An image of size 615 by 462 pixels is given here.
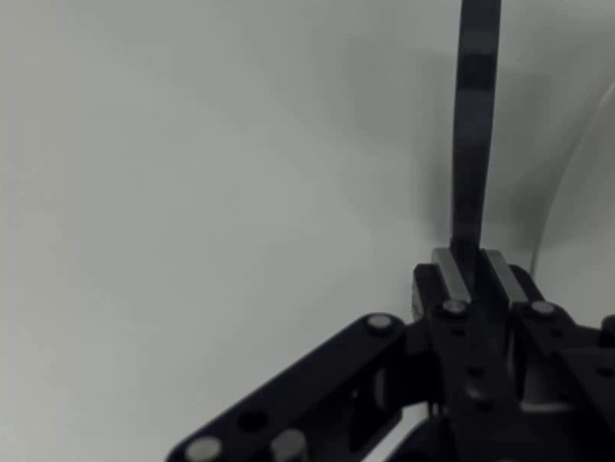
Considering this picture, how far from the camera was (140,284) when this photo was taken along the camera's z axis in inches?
7.87

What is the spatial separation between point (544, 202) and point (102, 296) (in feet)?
0.54

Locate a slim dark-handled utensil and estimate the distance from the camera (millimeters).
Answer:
(476, 85), 142 millimeters

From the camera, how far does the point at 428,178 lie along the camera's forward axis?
178 millimetres

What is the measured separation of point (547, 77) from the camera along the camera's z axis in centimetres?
16.7

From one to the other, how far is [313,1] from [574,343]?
0.13 m

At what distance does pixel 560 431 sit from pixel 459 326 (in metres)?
0.03

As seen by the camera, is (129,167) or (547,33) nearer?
(547,33)

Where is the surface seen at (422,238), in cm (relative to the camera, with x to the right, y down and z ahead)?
(4.1, 0.3, 18.2)

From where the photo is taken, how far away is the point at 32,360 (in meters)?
0.21

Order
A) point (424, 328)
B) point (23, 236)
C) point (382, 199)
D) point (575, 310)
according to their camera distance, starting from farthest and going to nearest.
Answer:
point (23, 236) → point (382, 199) → point (575, 310) → point (424, 328)

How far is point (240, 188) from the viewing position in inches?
7.41

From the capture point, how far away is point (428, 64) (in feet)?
0.56

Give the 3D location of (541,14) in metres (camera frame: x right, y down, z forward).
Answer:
(0.078, -0.072, 0.164)

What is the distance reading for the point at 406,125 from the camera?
176 millimetres

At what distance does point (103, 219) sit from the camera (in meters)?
0.20

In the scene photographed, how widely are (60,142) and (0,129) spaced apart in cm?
2.2

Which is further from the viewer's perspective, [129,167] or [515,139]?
[129,167]
